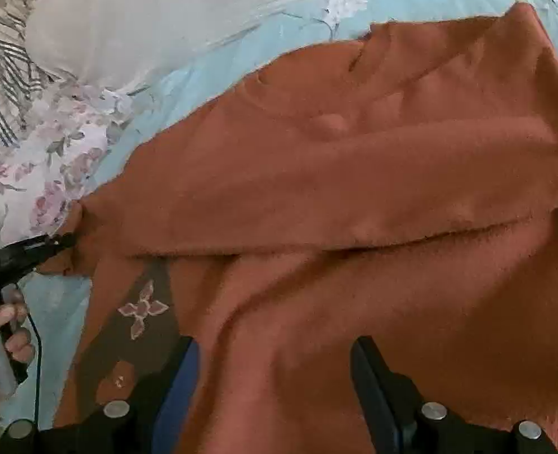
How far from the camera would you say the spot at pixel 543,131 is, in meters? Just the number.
0.165
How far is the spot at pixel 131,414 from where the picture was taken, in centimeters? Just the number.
7.0
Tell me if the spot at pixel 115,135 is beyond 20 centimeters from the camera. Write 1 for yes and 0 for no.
1
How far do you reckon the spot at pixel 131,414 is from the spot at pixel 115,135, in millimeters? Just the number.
621
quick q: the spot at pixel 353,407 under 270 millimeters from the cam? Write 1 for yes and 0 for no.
1
